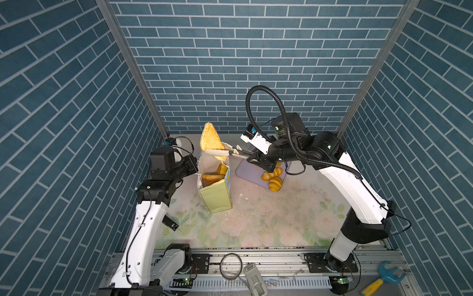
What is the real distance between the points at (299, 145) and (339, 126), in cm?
94.7
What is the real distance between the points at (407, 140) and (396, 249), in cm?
48.8
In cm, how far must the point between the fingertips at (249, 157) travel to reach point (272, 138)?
10.9
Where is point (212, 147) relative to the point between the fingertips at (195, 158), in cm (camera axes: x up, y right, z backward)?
4.4, 8.6, 9.2
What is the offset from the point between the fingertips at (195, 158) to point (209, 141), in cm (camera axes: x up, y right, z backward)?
6.5, 7.5, 10.3
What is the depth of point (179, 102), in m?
1.092
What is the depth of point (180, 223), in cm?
86.3
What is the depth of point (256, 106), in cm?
112.3
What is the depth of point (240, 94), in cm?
105.4
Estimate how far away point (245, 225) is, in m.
0.859
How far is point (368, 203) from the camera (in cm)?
41.5
